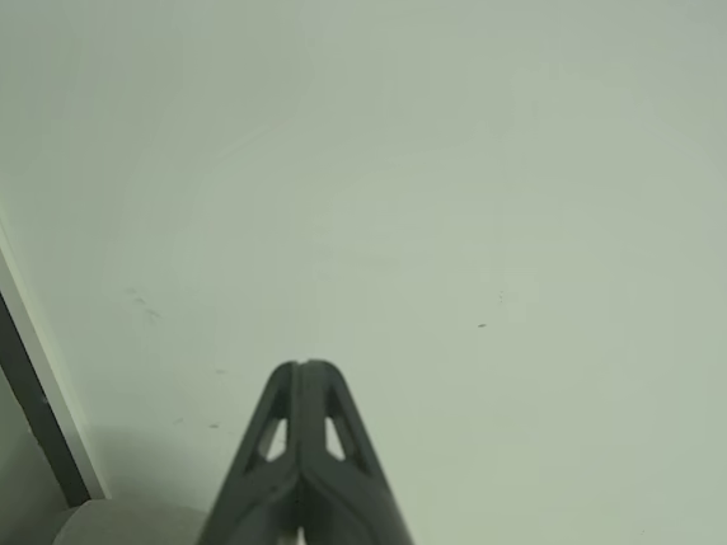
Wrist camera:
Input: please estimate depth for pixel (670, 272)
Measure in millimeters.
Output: Roughly 686 millimeters.
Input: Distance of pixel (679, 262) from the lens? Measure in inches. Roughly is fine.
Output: Roughly 27 inches.
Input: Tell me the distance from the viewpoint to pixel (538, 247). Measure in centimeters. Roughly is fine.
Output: Roughly 67 centimeters.
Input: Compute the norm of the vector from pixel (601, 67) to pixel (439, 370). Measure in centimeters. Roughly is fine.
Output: Roughly 35 centimeters.
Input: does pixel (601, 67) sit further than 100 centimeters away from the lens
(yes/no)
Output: No.
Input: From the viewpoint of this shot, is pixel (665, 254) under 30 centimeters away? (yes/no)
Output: No.
